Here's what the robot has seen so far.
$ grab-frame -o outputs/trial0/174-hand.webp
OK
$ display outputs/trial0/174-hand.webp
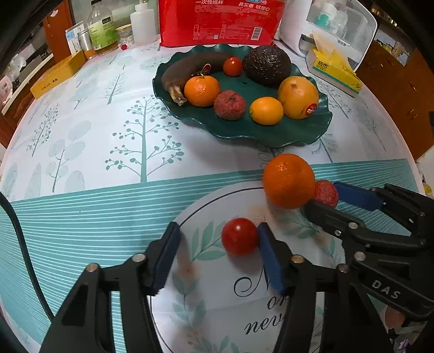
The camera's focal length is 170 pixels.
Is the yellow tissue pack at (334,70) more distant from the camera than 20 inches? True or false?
False
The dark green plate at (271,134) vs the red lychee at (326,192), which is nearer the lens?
Of the red lychee at (326,192) and the dark green plate at (271,134), the one nearer the lens is the red lychee.
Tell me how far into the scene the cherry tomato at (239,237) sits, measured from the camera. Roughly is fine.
Seen from the camera, the cherry tomato at (239,237) lies at a depth of 4 inches.
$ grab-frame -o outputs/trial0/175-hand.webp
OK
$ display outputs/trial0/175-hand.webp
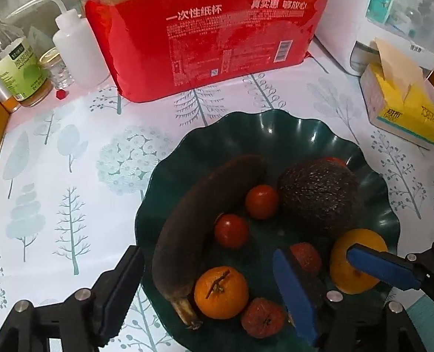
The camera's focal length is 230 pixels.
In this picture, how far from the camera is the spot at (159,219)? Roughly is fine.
The photo places the spot at (159,219) at a depth of 7 inches.
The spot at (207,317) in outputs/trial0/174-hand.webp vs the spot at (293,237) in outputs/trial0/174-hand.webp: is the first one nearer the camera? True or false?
True
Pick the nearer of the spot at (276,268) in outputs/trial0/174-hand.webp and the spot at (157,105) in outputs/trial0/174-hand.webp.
Looking at the spot at (276,268) in outputs/trial0/174-hand.webp and the spot at (157,105) in outputs/trial0/174-hand.webp, what sits nearer the lens is the spot at (276,268) in outputs/trial0/174-hand.webp.
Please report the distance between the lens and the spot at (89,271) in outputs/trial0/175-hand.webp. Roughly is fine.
The spot at (89,271) in outputs/trial0/175-hand.webp lies at roughly 7 inches from the camera.
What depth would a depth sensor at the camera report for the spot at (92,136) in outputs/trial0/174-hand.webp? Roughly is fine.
The spot at (92,136) in outputs/trial0/174-hand.webp appears at a camera distance of 6 inches.
